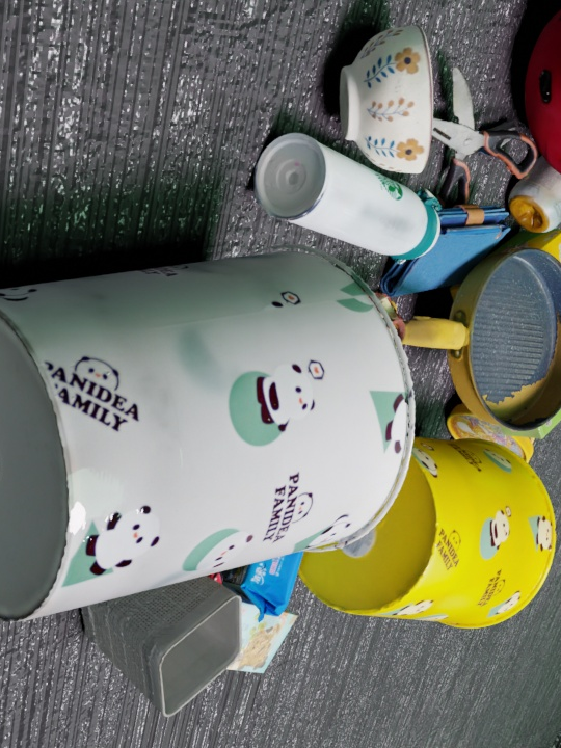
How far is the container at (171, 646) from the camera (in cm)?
80.8
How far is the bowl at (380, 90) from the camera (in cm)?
75.5
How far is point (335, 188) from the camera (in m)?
0.776
